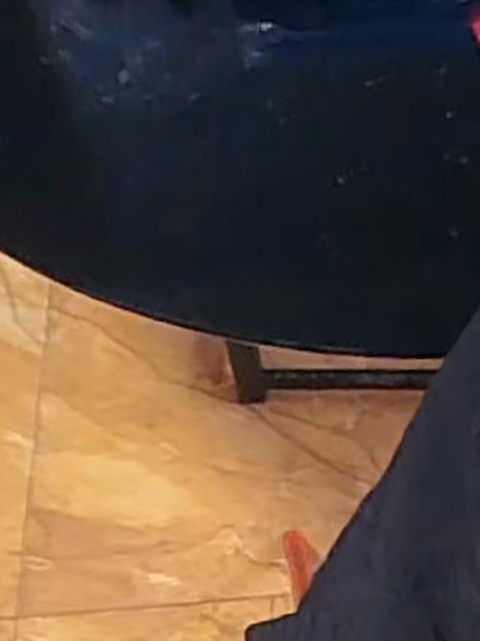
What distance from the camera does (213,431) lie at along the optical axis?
4.968 ft

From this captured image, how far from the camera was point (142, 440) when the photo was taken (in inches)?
60.09

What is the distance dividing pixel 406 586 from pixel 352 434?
1211 millimetres

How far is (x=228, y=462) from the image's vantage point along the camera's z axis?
4.879 feet

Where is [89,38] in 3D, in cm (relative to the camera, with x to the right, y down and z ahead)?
(-13.8, -26.3, 100.3)

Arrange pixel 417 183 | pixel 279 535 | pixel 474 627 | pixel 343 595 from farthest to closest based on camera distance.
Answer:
pixel 279 535 > pixel 417 183 > pixel 343 595 > pixel 474 627

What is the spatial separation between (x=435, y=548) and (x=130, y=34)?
32.15 inches

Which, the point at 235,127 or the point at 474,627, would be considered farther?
the point at 235,127

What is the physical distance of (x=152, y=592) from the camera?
4.593 feet

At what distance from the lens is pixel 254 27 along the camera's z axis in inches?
42.21

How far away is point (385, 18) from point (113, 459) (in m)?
0.77

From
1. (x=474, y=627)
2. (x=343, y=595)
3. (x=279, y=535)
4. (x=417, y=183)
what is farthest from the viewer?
(x=279, y=535)

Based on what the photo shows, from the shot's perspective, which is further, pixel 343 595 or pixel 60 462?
pixel 60 462

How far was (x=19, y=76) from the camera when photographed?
0.97m

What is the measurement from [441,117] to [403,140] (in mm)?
42

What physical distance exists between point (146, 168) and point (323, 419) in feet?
2.27

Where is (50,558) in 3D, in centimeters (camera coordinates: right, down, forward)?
(-25.8, 32.8, 144.9)

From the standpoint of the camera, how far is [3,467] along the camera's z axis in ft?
5.01

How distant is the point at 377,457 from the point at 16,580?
0.52 m

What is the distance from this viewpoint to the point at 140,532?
145.3cm

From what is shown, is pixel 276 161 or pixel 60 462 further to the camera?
pixel 60 462

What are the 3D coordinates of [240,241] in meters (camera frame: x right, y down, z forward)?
(0.001, -0.061, 0.820)

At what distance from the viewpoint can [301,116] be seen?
86.8cm
